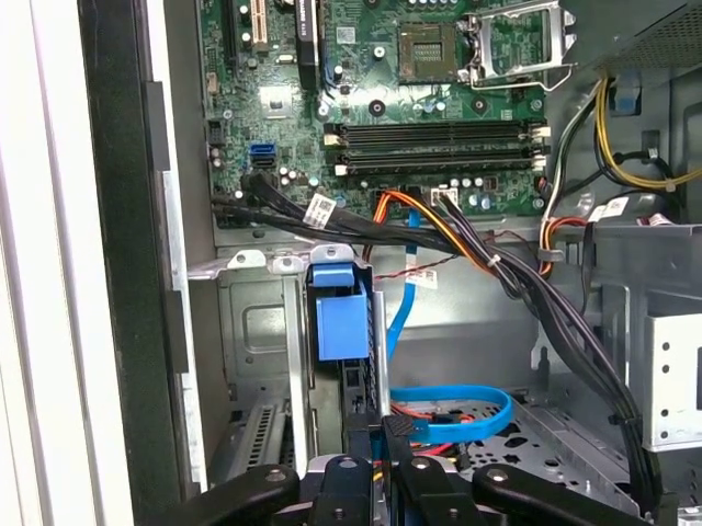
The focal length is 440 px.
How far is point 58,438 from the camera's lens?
0.333 metres

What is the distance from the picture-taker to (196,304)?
26.2cm

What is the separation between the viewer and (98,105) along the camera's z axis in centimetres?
14.9

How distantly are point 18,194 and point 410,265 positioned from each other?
0.949 feet

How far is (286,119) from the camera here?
1.007 feet

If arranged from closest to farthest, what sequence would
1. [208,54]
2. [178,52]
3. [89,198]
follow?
[178,52] < [208,54] < [89,198]

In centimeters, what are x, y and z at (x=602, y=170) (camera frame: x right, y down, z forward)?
(17.8, -6.8, 30.2)

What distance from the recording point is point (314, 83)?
0.270m

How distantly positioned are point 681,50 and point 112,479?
0.499 metres

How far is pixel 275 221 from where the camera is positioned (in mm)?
258

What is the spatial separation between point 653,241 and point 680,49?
0.134 meters

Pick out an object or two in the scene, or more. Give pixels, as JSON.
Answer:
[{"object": "blue data cable", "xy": [452, 392]}]

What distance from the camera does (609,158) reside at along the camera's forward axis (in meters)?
0.296

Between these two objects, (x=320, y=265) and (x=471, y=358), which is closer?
(x=320, y=265)

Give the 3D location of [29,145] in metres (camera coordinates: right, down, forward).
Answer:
(-0.232, -0.089, 0.313)

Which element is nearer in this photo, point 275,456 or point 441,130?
point 275,456

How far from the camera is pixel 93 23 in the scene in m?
0.147

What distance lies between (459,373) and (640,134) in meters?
0.236
